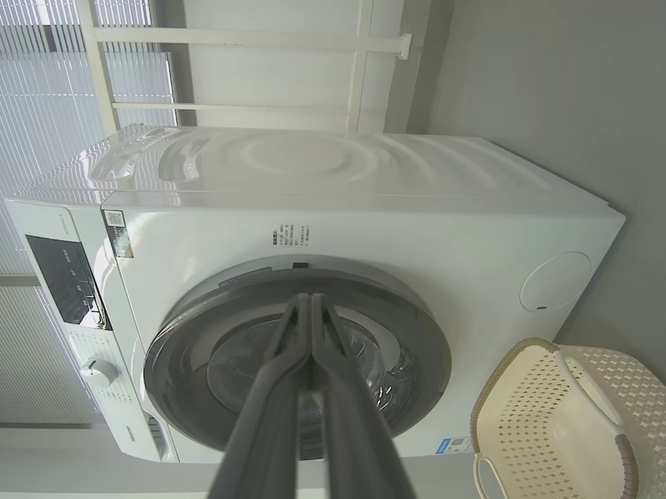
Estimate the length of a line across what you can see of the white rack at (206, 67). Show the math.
Real size ≈ 77.5 cm
Opposite edges: (90, 67), (364, 67)
Apparent size = 364 − 90 = 274 px
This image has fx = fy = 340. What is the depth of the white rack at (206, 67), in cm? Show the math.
Distance = focal length × real size / apparent size = 340 × 77.5 / 274 = 96.2 cm
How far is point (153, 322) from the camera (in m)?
0.48
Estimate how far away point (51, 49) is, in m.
1.00
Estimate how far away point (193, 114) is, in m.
1.08
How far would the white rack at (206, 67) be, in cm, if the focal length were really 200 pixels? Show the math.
Distance = focal length × real size / apparent size = 200 × 77.5 / 274 = 56.6 cm
